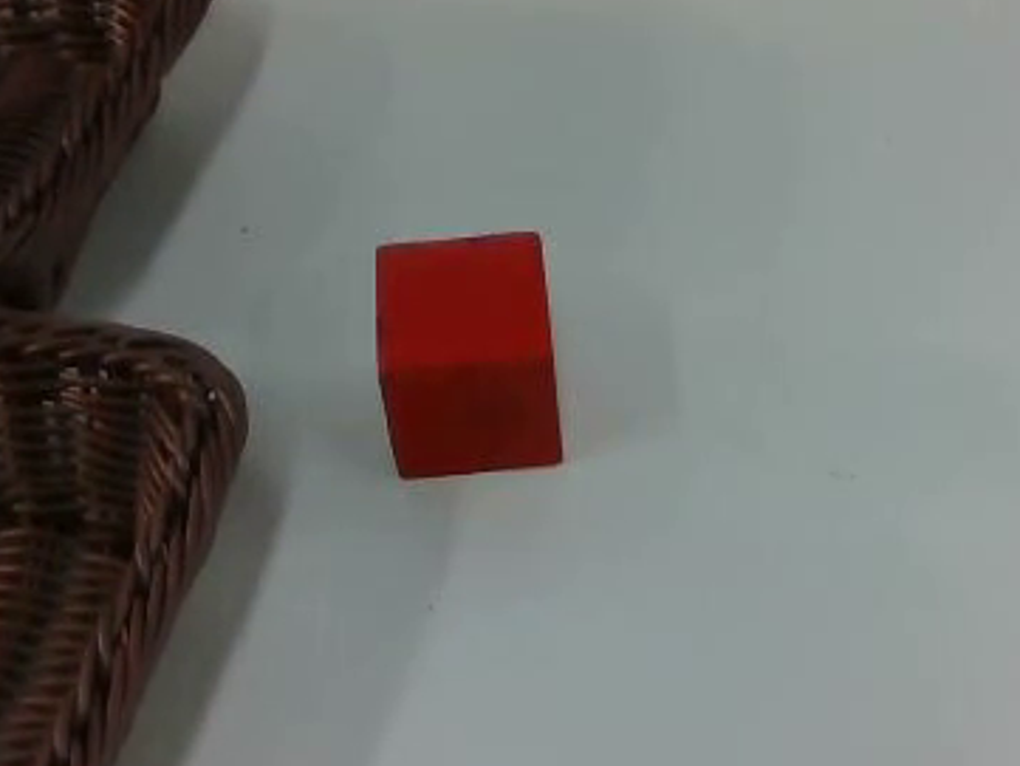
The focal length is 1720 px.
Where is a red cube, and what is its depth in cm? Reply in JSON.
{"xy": [464, 351], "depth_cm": 46.3}
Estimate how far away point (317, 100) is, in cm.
61.2
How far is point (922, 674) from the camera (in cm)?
44.6
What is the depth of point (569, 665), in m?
0.454
